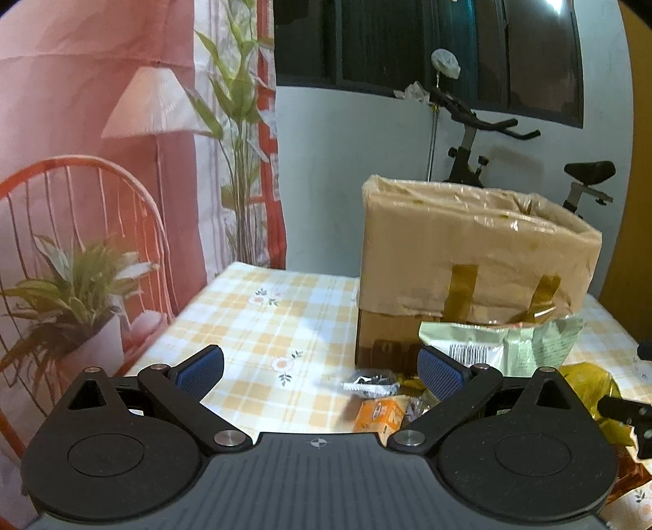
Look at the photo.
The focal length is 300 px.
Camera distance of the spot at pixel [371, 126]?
1.35 m
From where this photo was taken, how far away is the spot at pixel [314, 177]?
1.26 m
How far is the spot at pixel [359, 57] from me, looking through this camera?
1.30 m
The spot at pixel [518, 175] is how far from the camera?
1.24 m
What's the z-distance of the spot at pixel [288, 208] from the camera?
1.24 m
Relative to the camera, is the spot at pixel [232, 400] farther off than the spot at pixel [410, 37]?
no
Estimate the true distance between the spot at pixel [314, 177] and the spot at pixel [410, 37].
1.21 m
